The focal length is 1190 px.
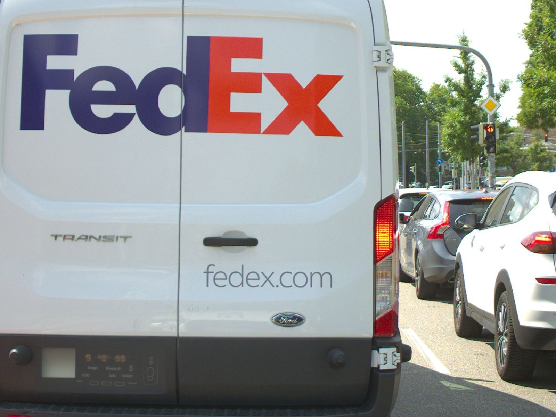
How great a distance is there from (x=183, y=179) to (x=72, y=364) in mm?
932

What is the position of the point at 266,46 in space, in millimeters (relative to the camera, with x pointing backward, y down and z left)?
(-5256, -712, 50)

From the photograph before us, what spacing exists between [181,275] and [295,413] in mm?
760

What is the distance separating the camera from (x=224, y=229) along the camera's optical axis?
17.0ft

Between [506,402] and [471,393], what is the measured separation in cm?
31

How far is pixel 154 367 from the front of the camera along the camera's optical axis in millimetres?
5150

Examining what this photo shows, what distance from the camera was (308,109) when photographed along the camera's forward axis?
5.21 metres

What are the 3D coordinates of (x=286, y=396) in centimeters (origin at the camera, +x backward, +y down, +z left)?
(-511, 80, -4)

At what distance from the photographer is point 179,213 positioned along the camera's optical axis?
205 inches

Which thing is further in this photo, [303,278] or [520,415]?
[520,415]

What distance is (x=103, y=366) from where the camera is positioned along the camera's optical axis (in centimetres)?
522

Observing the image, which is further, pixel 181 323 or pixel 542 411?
pixel 542 411

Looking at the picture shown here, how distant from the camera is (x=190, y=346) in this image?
5100 millimetres

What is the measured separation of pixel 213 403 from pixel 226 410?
8cm

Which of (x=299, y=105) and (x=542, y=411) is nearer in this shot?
(x=299, y=105)

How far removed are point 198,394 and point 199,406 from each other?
68 mm

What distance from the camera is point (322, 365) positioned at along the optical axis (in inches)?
202

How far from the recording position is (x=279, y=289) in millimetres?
5118

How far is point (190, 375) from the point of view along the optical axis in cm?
509

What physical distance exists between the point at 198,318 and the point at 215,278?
0.61 ft

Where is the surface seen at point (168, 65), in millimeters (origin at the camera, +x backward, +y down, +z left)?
(-5201, -620, 480)
